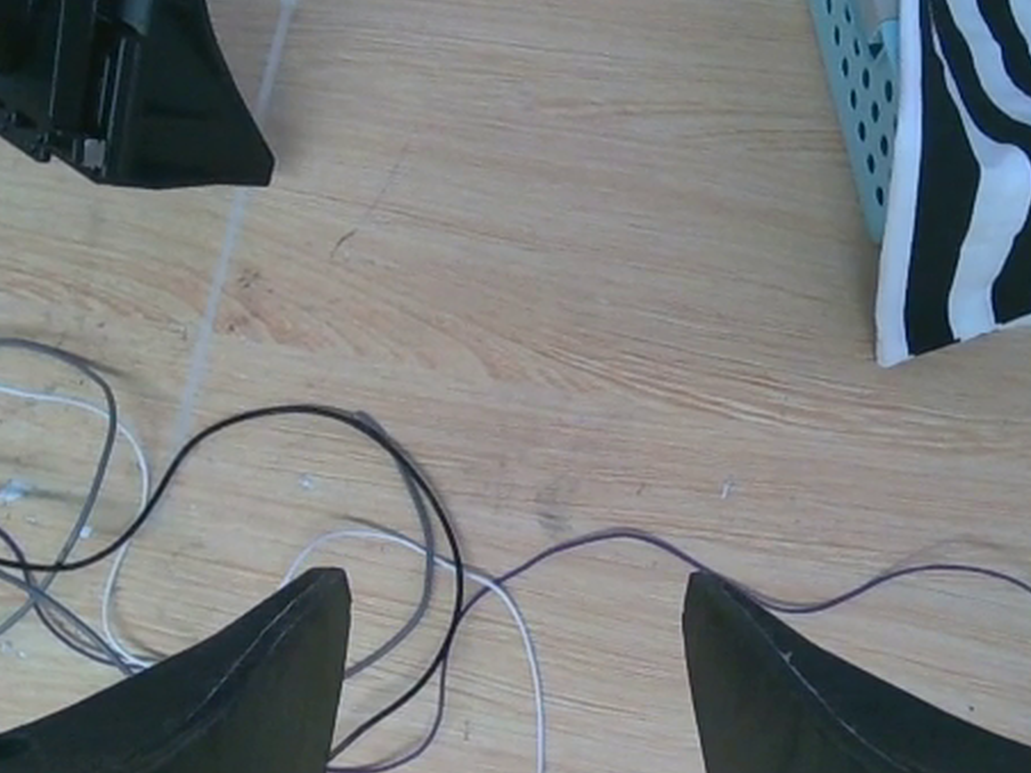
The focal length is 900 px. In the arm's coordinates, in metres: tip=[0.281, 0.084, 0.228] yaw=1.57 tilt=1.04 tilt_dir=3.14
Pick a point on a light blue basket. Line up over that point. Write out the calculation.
Light blue basket: at (858, 58)
Going straight down, the gripper lands at: (533, 618)
Error right in the picture ≈ 0.132 m
Error up in the picture ≈ 0.221 m
Picture right, in the arm's axes = (cos(yaw), sin(yaw)) = (cos(1.57), sin(1.57)) = (0.001, 1.000)
Picture up, in the arm's axes = (-sin(yaw), cos(yaw)) = (-1.000, 0.001)
Move = error right * picture right + error up * picture up = 0.132 * (0.001, 1.000) + 0.221 * (-1.000, 0.001) = (-0.221, 0.132) m
Target = tip + move = (0.281, 0.084) + (-0.221, 0.132) = (0.060, 0.216) m
Distance to move = sqrt((-0.221)^2 + 0.132^2) = 0.257 m
Lined up before moving (within 0.02 m)? 0.257 >= 0.02, so no
